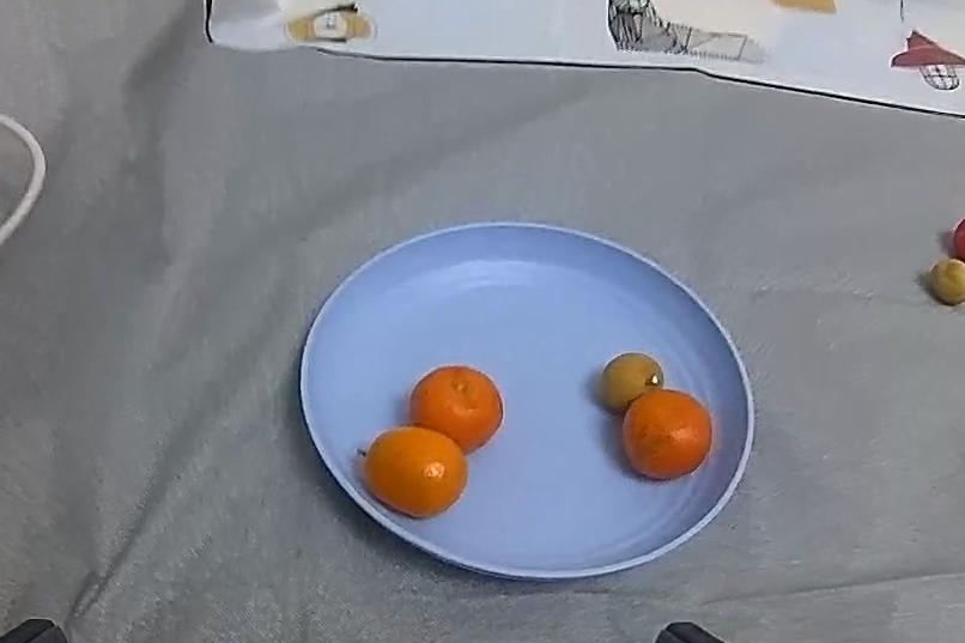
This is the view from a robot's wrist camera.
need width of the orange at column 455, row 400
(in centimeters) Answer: 3.8 centimeters
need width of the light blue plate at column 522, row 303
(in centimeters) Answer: 19.6 centimeters
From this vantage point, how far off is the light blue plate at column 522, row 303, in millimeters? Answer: 424 millimeters
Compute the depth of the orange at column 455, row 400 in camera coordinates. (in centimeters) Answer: 36.2 centimeters
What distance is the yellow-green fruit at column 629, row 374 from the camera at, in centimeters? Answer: 37.9 centimeters
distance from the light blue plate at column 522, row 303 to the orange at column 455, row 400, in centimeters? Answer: 8.8 centimeters
